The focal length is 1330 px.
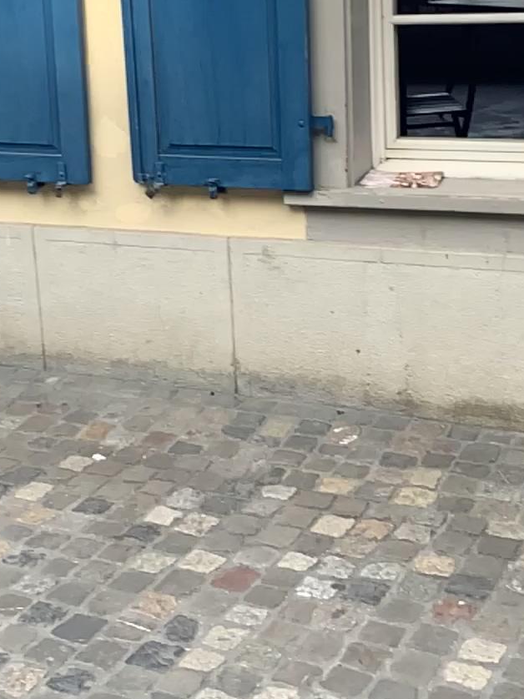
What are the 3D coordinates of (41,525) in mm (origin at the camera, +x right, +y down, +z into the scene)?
(-549, 433, 3362)

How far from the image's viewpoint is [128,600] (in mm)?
3005

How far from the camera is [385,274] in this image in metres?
3.80

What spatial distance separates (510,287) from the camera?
12.1 ft

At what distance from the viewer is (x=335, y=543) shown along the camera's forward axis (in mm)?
3210

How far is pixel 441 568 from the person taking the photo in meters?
3.09

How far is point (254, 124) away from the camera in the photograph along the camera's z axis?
3771 mm

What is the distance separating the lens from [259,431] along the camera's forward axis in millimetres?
3815

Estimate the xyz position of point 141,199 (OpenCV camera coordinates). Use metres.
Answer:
(-0.37, -0.45, 4.00)

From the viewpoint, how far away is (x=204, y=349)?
4119mm

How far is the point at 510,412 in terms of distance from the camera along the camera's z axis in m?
3.78
